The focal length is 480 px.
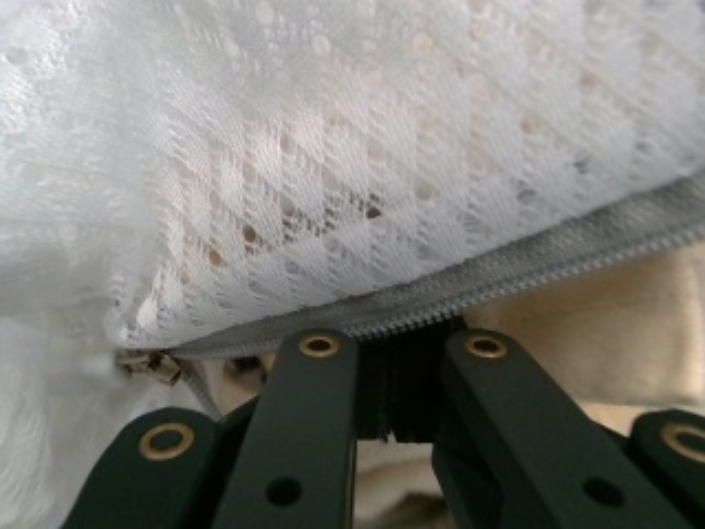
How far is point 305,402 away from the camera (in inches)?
2.46

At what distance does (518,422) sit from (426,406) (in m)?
0.028

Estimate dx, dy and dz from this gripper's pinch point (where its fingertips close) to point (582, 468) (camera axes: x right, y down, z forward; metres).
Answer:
(0.021, 0.015, -0.061)

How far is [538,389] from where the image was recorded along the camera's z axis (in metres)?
0.066

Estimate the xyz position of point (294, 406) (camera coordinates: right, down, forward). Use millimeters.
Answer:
(-8, 18, 62)

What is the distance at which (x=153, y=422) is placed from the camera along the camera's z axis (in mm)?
61

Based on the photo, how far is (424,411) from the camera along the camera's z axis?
8.5 cm

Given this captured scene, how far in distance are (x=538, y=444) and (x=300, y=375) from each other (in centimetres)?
3.2

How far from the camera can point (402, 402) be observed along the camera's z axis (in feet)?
0.282

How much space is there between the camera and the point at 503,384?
6.6cm

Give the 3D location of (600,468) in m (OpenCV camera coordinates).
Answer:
(0.026, 0.021, 0.051)

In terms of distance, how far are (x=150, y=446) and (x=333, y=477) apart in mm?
24

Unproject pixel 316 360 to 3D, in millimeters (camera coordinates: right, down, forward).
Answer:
(-6, 15, 72)

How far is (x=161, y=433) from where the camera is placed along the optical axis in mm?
60

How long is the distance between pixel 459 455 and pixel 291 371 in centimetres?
2.9

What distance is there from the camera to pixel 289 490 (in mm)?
50

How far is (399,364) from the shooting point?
8.7 cm

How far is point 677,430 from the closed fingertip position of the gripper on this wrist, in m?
0.065
